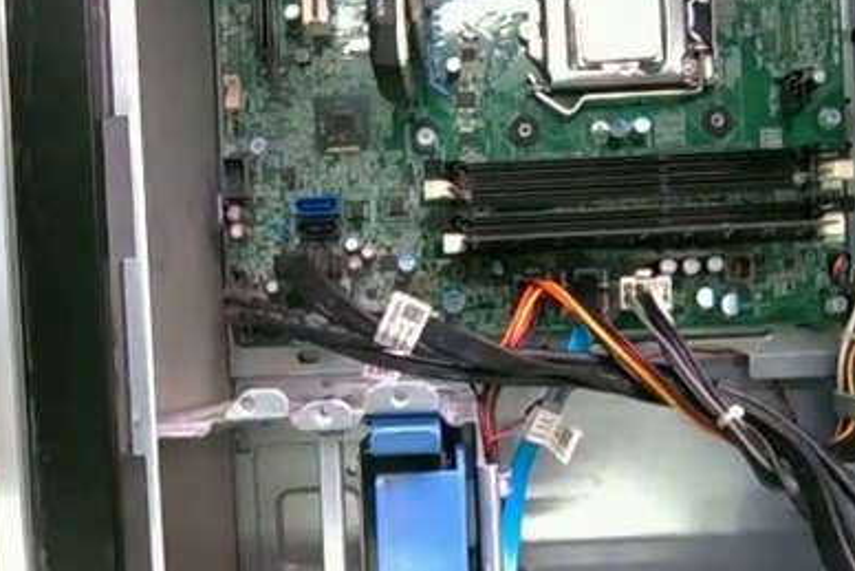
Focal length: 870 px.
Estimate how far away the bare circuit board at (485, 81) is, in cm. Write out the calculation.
Real span ≈ 24.3 cm
Endpoints: (219, 81), (842, 81)
Span in the image = 842 - 219 = 623 px
Depth = focal length · real span / span in the image = 870 · 24.3 / 623 = 33.9 cm
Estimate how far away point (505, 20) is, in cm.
34.0
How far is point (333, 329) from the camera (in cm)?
28.8
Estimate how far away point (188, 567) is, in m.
0.292
